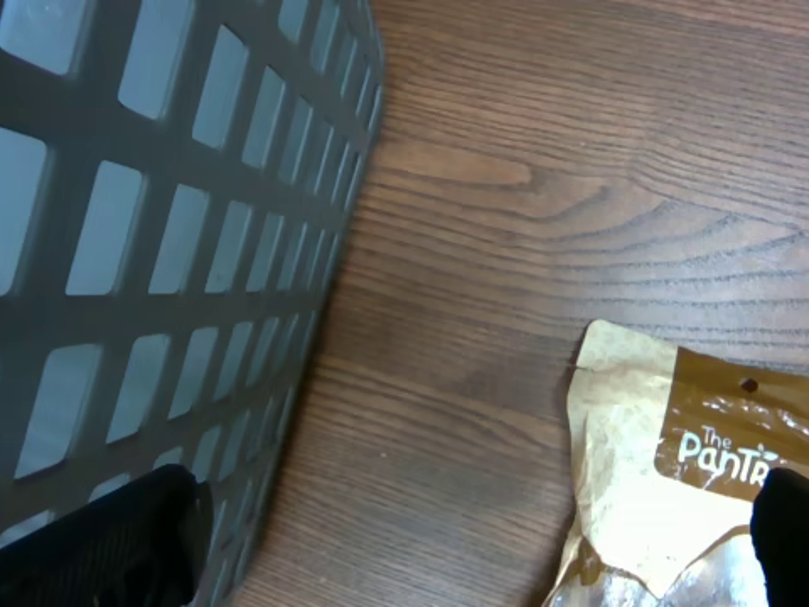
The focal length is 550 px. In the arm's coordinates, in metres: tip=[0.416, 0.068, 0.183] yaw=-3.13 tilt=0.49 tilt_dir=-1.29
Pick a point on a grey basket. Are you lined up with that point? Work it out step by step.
Grey basket: pixel (149, 128)
Where the gripper would land: (513, 378)
Offset right in the image ≈ -0.066 m
Offset up in the image ≈ 0.069 m
Image right, in the arm's axes = (cos(yaw), sin(yaw)) = (cos(-3.13), sin(-3.13)) = (-1.000, -0.012)
Image up, in the arm's axes = (-sin(yaw), cos(yaw)) = (0.012, -1.000)
Move = offset right · image right + offset up · image up = -0.066 · (-1.000, -0.012) + 0.069 · (0.012, -1.000) = (0.067, -0.068) m
Goal = tip + move = (0.416, 0.068) + (0.067, -0.068) = (0.483, 0.000) m
Length of the move = √(0.067² + (-0.068)²) = 0.095 m
Lined up (within 0.02 m)? 0.095 ≥ 0.02, so no
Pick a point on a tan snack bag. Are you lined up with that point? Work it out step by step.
Tan snack bag: pixel (688, 420)
Where the gripper would land: (513, 378)
Offset right in the image ≈ 0.079 m
Offset up in the image ≈ -0.013 m
Image right, in the arm's axes = (cos(yaw), sin(yaw)) = (cos(-3.13), sin(-3.13)) = (-1.000, -0.012)
Image up, in the arm's axes = (-sin(yaw), cos(yaw)) = (0.012, -1.000)
Move = offset right · image right + offset up · image up = 0.079 · (-1.000, -0.012) + (-0.013) · (0.012, -1.000) = (-0.079, 0.012) m
Goal = tip + move = (0.416, 0.068) + (-0.079, 0.012) = (0.337, 0.080) m
Length of the move = √((-0.079)² + 0.012²) = 0.080 m
Lined up (within 0.02 m)? 0.080 ≥ 0.02, so no
